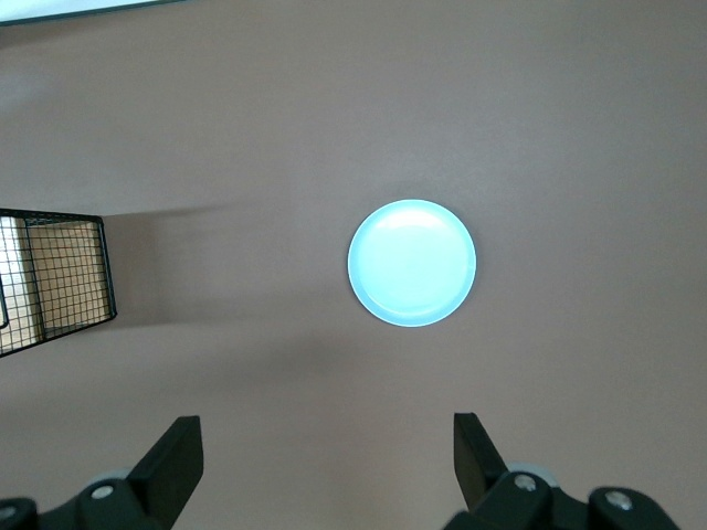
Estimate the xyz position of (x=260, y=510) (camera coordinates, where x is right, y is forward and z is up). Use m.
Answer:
(-0.153, 0.675, -0.389)

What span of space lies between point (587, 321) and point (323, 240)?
1.348 ft

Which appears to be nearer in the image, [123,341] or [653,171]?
[653,171]

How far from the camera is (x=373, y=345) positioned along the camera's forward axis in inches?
25.49

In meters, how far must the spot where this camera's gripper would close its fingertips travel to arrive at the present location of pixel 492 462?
0.069

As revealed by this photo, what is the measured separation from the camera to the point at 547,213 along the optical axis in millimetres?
622

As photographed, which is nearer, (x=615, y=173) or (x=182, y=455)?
(x=182, y=455)

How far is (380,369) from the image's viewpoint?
2.132ft

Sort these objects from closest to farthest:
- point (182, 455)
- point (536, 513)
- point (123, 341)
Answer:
point (536, 513), point (182, 455), point (123, 341)

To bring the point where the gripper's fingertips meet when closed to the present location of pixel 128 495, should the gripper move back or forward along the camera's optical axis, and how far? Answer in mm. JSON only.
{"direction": "back", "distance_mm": 61}

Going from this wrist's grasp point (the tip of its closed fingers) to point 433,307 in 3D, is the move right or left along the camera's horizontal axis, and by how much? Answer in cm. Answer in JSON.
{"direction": "right", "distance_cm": 12.6}

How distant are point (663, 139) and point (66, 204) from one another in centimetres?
88.8

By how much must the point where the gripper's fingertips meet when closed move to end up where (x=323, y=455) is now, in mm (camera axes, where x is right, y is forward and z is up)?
(-41, 500, -235)

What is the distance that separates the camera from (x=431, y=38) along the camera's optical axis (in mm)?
608

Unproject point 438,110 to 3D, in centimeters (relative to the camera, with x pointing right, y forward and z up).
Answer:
(11.8, 61.6, 22.5)

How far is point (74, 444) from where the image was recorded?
26.76 inches

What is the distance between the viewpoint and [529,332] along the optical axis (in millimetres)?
636

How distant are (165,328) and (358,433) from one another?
1.116 ft

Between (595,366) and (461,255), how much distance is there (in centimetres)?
26.3

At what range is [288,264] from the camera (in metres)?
0.644

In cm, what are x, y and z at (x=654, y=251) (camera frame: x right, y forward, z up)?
(43.6, 61.9, 2.3)

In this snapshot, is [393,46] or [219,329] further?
[219,329]

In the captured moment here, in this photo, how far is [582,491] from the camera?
65.1cm

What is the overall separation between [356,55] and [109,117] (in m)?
0.379

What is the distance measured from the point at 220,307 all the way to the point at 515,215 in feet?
1.516

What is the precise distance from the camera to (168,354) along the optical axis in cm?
66.2

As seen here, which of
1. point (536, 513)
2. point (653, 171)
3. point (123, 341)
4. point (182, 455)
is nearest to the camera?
point (536, 513)
